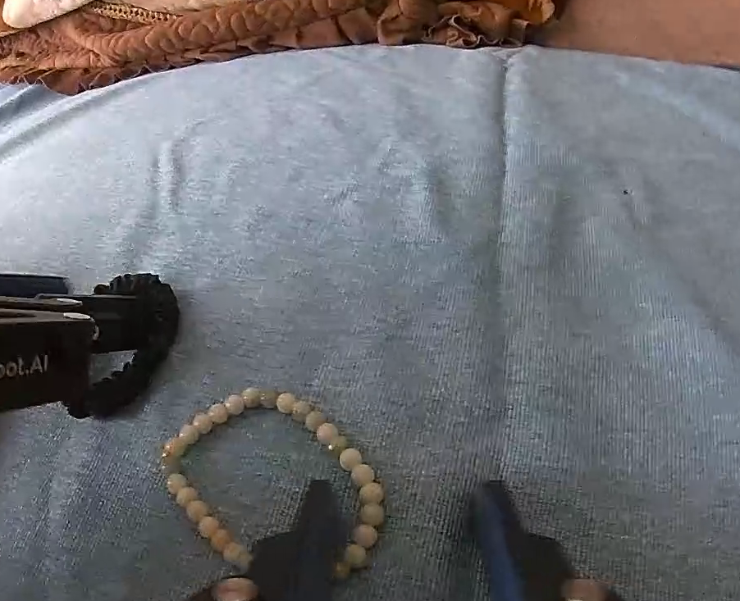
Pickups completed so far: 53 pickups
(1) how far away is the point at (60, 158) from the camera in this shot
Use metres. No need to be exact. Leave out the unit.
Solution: 0.29
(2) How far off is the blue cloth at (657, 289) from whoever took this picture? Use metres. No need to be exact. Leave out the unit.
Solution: 0.15
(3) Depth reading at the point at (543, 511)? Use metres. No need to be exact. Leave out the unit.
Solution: 0.11
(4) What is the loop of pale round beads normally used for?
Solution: Wearing as jewellery
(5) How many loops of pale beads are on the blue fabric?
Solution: One
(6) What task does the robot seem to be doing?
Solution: Picking up small looped items
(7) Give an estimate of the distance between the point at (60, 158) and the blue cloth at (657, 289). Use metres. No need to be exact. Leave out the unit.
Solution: 0.35
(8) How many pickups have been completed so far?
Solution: So far, 53 pickups have been completed.
